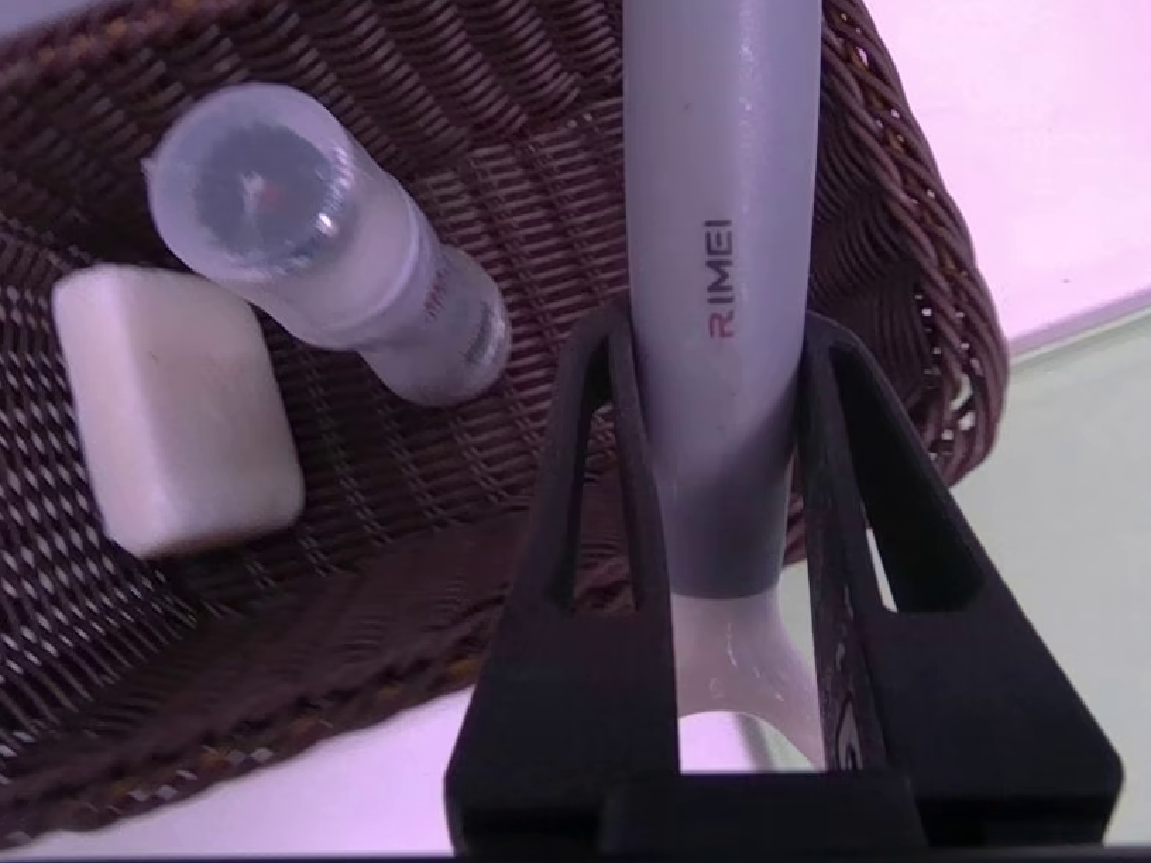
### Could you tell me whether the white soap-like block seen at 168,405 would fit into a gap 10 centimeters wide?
Yes.

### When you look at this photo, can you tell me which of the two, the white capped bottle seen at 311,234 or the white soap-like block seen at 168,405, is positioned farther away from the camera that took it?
The white soap-like block.

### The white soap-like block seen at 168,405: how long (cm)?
8.9 centimeters.

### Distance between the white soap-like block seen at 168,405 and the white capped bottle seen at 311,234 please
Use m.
0.135 meters.

